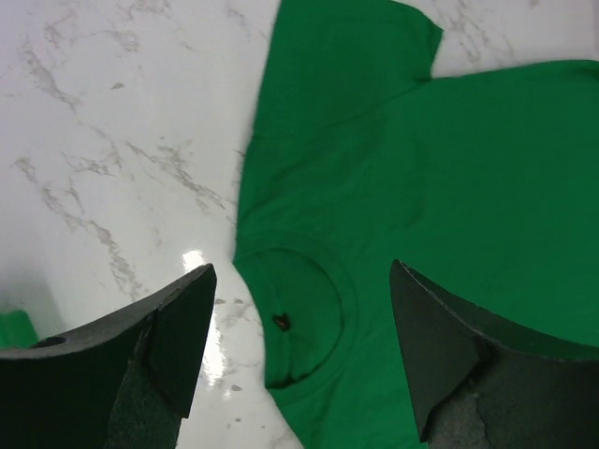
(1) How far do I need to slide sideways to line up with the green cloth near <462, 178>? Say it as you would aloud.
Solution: seventeen centimetres to the right
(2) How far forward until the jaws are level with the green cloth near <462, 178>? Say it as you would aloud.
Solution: twenty-one centimetres
